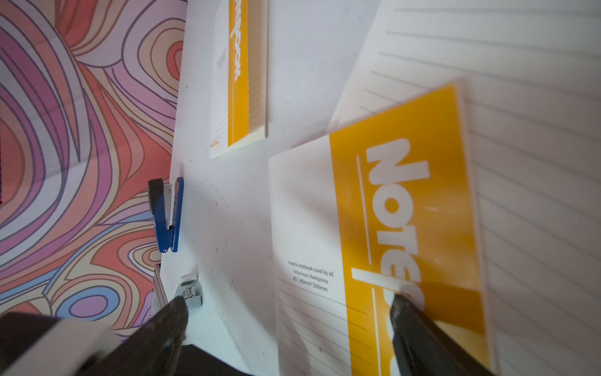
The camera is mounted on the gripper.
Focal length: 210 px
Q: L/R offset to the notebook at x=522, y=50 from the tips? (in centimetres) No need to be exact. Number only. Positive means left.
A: -9
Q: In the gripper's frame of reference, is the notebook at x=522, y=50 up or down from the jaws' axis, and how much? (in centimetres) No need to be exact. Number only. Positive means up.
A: 10
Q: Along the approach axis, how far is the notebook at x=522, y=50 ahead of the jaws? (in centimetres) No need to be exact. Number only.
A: 3
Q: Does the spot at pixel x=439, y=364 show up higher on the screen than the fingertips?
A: no
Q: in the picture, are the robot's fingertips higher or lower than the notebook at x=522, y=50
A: lower
